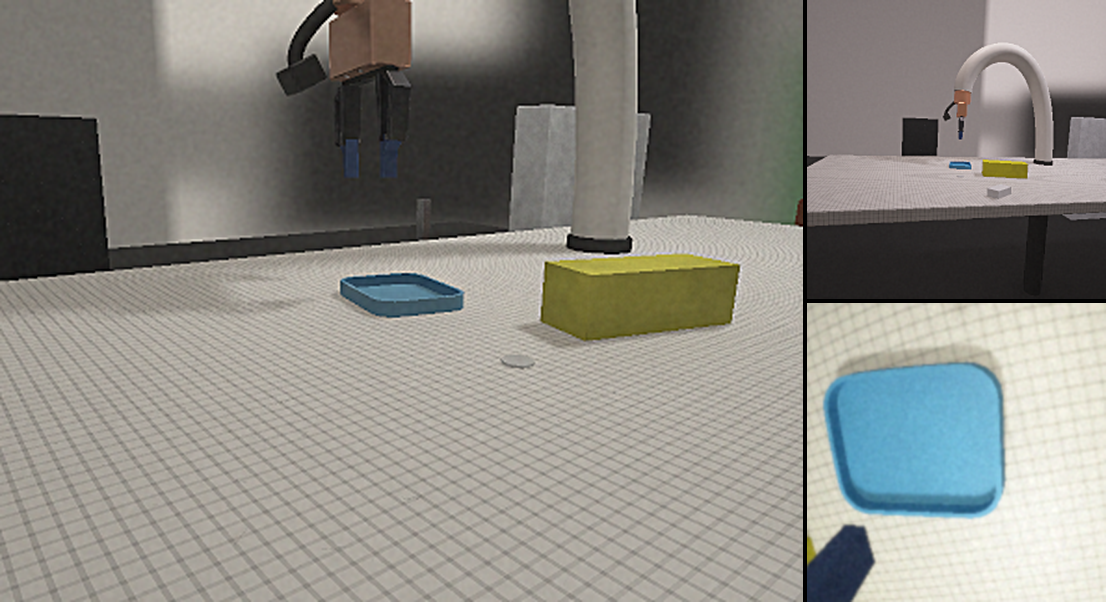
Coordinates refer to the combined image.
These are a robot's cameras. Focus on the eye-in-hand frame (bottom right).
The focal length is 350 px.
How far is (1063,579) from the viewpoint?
0.21m

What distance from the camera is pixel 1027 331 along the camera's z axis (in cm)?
17.1

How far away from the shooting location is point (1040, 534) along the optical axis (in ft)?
0.68

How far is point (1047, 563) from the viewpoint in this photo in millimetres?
213

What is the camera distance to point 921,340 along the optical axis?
18.8 cm
